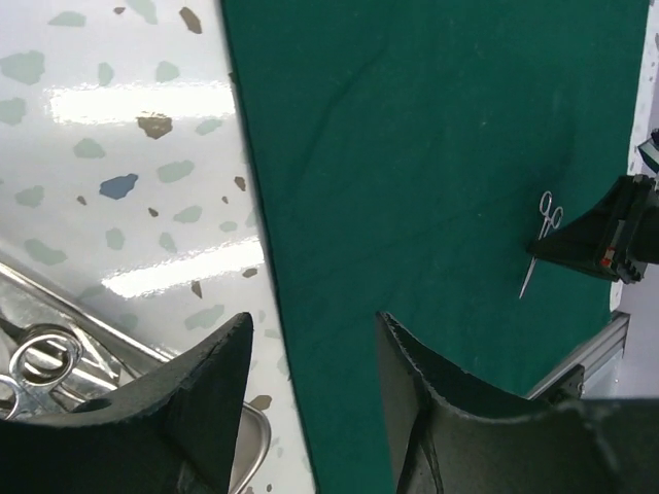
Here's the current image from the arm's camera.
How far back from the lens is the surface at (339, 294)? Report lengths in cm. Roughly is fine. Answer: About 31 cm from the camera.
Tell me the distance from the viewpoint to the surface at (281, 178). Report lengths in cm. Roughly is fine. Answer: I'd say 26 cm.
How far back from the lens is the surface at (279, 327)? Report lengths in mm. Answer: Maybe 289 mm.
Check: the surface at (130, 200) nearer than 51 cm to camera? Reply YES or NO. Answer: YES.
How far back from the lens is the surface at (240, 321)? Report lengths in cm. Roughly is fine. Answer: It's about 13 cm away.
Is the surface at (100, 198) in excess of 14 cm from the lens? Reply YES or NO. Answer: YES.
